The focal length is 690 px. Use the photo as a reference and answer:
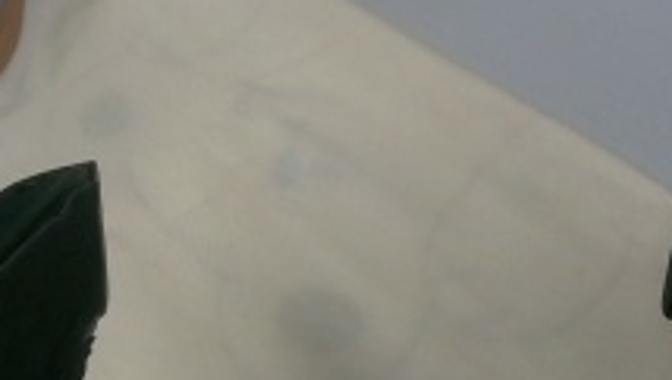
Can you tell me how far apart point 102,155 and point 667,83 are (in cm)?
19.0

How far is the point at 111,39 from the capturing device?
26.8cm

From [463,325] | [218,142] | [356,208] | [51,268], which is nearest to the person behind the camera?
[51,268]

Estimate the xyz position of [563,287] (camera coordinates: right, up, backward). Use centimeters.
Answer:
(6.1, -2.6, -18.7)

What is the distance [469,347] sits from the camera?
0.591ft

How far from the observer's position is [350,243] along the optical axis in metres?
0.20

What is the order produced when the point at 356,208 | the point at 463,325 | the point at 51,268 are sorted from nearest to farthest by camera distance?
1. the point at 51,268
2. the point at 463,325
3. the point at 356,208

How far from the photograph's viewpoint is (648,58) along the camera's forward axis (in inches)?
9.09

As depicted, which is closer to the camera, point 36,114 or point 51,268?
point 51,268

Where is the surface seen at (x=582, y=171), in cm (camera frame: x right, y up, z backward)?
(7.4, 0.6, -20.8)

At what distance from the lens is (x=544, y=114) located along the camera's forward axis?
22.2 centimetres

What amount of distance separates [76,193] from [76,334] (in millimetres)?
17

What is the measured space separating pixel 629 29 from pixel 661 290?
10.1 centimetres

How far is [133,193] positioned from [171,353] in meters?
0.06

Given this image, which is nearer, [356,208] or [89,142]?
[356,208]

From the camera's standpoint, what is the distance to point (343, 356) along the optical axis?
18.2 centimetres

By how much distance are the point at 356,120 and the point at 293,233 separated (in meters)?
0.05

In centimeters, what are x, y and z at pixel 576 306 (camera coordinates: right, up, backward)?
(6.3, -3.1, -18.3)

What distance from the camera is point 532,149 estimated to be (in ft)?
0.70

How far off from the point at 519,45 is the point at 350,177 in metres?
0.08

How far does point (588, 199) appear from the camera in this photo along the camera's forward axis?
0.20 metres

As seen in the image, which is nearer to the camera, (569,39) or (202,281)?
(202,281)

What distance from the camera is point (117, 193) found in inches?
8.74
